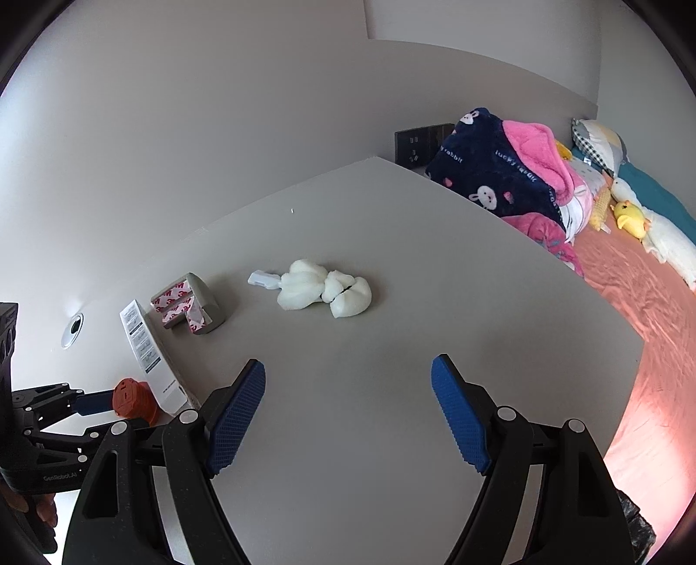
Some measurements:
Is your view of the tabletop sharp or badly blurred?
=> Fairly sharp
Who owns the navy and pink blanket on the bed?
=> I can't tell who owns the blanket from this photo.
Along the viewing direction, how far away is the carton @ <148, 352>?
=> 17.8 cm.
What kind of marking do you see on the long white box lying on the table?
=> The long white box has black barcode-like stripes printed on it.
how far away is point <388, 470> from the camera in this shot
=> 13.9 cm.
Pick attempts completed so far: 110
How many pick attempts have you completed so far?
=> I have completed 110 pick attempts so far.
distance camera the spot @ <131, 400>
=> 14.3 cm.
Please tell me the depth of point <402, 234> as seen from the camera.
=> 27.9 cm.
